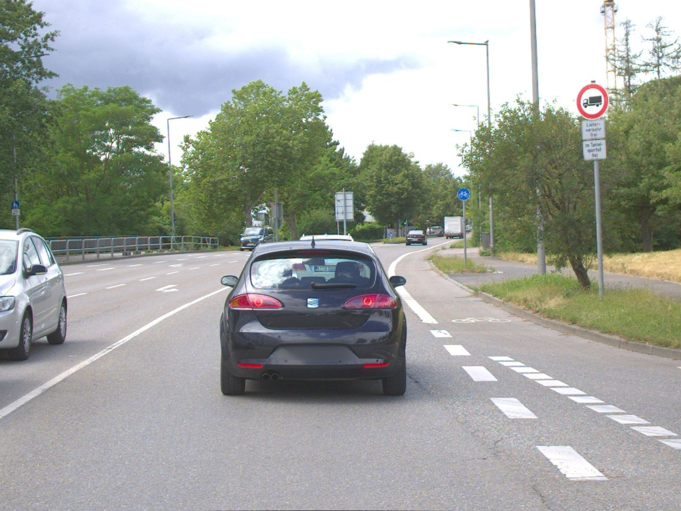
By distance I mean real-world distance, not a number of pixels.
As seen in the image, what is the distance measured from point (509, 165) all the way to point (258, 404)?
13551 mm

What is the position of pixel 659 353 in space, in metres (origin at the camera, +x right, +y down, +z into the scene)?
(3.92, 1.20, 18.01)

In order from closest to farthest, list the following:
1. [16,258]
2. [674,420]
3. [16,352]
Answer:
1. [674,420]
2. [16,352]
3. [16,258]

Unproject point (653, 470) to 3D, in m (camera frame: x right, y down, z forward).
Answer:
(2.03, 1.38, 9.47)

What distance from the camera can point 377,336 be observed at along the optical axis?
12515mm

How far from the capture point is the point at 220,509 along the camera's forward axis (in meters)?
8.08

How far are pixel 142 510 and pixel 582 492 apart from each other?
2613mm

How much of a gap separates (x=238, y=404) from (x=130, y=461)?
331cm

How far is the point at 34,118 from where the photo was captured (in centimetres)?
7007

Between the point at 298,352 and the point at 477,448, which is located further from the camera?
the point at 298,352

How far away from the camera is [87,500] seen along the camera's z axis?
27.3ft

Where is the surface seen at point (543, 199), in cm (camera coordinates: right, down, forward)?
(358, -98, 2578)

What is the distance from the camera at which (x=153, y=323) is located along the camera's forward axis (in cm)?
2431

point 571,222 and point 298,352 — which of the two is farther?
point 571,222

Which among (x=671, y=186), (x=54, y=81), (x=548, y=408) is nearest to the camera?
(x=548, y=408)

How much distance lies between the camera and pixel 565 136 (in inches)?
1008

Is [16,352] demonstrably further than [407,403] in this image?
Yes

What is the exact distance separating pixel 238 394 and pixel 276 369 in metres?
0.58

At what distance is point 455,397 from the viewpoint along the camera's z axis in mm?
13730

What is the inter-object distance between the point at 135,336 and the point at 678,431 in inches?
443

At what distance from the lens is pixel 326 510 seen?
816 cm

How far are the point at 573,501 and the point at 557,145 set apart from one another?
17611 millimetres

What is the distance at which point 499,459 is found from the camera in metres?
9.99
